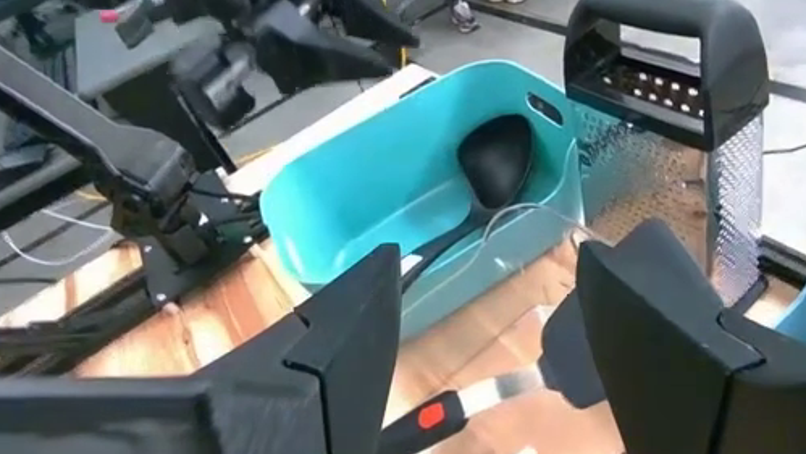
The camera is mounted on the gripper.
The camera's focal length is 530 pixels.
How far apart are the fingertips and the black ladle near (495,159)? Answer in a sentence.

The separation between the fingertips and the black ladle near (495,159) measures 43.4 cm.

